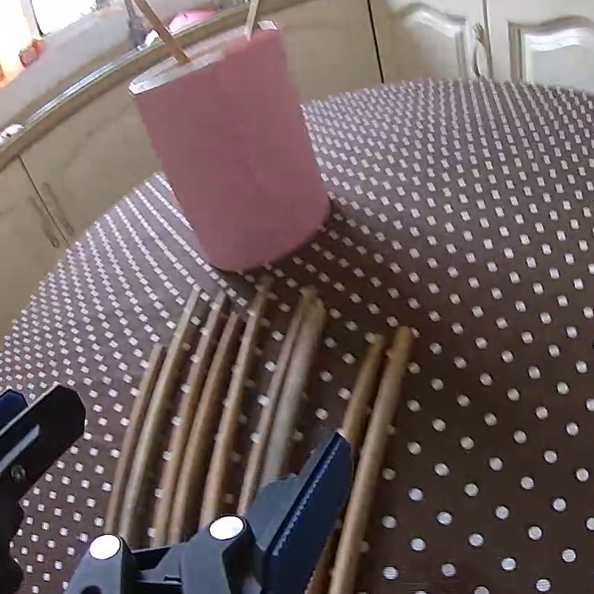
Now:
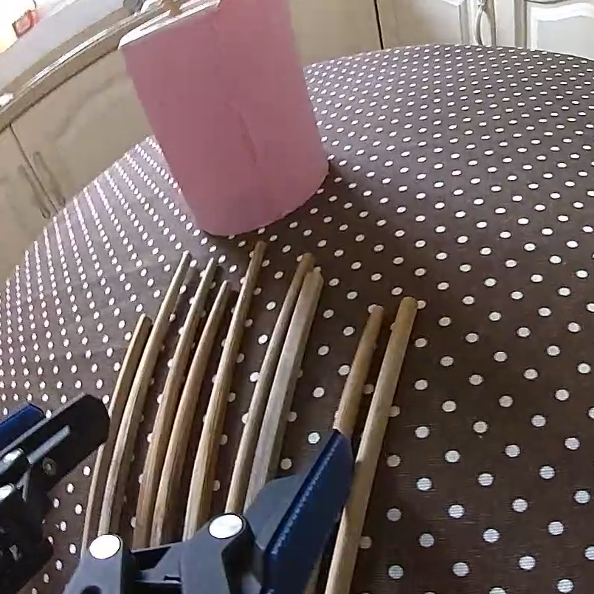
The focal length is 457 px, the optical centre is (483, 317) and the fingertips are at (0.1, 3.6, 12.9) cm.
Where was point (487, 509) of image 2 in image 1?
[473, 516]
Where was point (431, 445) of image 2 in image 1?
[423, 460]
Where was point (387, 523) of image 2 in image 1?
[383, 530]
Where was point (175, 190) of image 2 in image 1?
[186, 226]
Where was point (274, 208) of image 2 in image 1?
[280, 245]
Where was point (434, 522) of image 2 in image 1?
[426, 528]
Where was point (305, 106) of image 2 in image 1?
[307, 149]
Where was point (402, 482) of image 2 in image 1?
[397, 493]
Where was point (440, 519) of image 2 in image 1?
[430, 525]
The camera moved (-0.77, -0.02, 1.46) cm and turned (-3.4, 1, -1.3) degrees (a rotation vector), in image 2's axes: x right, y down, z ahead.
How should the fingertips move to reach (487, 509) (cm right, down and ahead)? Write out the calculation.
Same point in image 1: (473, 516)
Lens distortion: large, but it has little effect on this depth
Corrected for the turn = (473, 516) rotated by (3.4, -1, 1.3) degrees = (461, 484)
Parallax in x = 461 − 487 = -26 px
Pixels from centre = 461 − 483 = -22 px
Depth = (focal length × move right − pixels from centre × move ahead) / parallax = (457 × (-0.77) − (-22) × 1.46) / (-26) = (-351.89 − (-32.12)) / (-26) = -319.77 / (-26) = 12.3 cm
Right of the camera ≈ 0.1 cm
Down from the camera ≈ 5.5 cm
Offset = (right, down, depth) − fingertips = (0.1, 5.5, 12.3) − (0.1, 3.6, 12.9) = (0.0, 1.9, -0.6) cm
Would the fingertips close on that exact spot? maybe
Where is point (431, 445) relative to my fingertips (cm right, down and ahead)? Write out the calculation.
Same point in image 1: (423, 460)
Lens distortion: small
Corrected for the turn = (423, 460) rotated by (3.4, -1, 1.3) degrees = (413, 430)
Parallax in x = 413 − 431 = -18 px
Pixels from centre = 413 − 483 = -70 px
Depth = (focal length × move right − pixels from centre × move ahead) / parallax = (457 × (-0.77) − (-70) × 1.46) / (-18) = (-351.89 − (-102.2)) / (-18) = -249.69 / (-18) = 13.9 cm
Right of the camera = (x − centre x) × depth / focal length = (431 − 483) × 13.9 / 457 = -1.6 cm
Down from the camera = (y − centre y) × depth / focal length = (445 − 317) × 13.9 / 457 = 3.9 cm
Offset = (right, down, depth) − fingertips = (-1.6, 3.9, 13.9) − (0.1, 3.6, 12.9) = (-1.7, 0.3, 1.0) cm
Would the fingertips close on that exact spot? maybe
